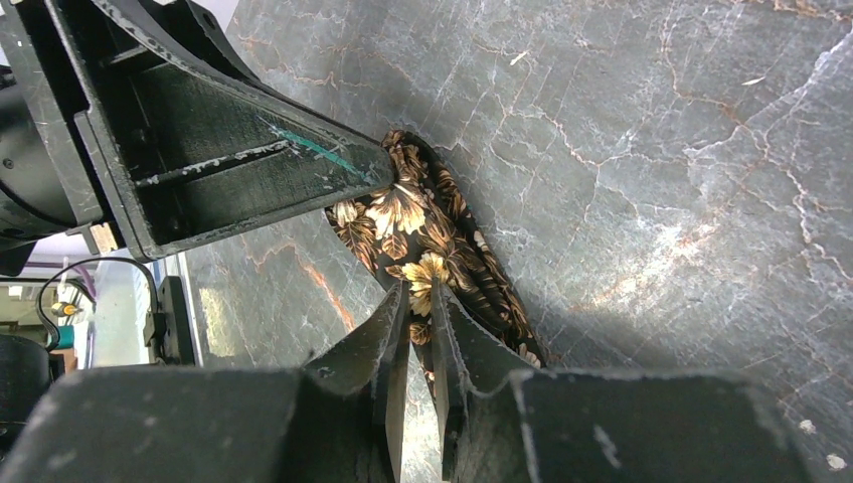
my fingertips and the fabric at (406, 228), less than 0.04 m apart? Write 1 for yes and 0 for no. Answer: 1
